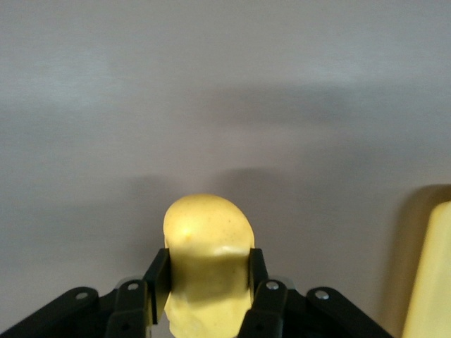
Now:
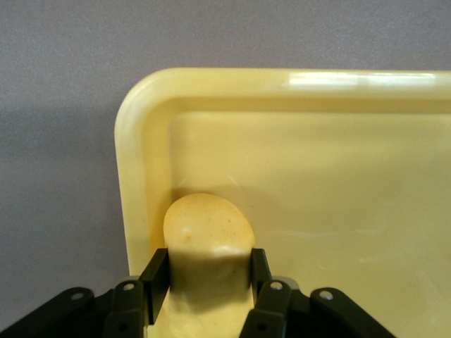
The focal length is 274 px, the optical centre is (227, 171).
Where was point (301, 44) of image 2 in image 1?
out of view
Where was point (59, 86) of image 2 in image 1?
[379, 196]
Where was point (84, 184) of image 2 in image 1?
[376, 258]
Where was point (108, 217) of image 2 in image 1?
[384, 279]
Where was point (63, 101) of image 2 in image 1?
[378, 206]
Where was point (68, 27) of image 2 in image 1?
[396, 161]
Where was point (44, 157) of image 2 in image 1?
[355, 242]
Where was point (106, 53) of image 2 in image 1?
[415, 176]
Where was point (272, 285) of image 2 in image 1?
on the gripper
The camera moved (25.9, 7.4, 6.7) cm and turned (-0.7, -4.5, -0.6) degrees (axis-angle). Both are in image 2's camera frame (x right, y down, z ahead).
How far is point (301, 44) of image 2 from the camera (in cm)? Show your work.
In image 1: out of view, so can't triangulate
Depth ≈ 16.1 cm
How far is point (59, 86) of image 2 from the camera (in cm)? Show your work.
In image 1: (379, 196)
Lens distortion: small
Without the rotation = (379, 196) rotated by (0.7, 4.5, 0.6) degrees = (408, 196)
Shift in x = 408 - 59 = 349 px
Pixels from centre = 408 - 227 = 181 px
Depth = (focal length * move right - pixels from centre * move ahead) / shift = (274 * 25.9 - 181 * 6.7) / 349 = (7096.6 - 1212.7) / 349 = 5883.9 / 349 = 16.9 cm
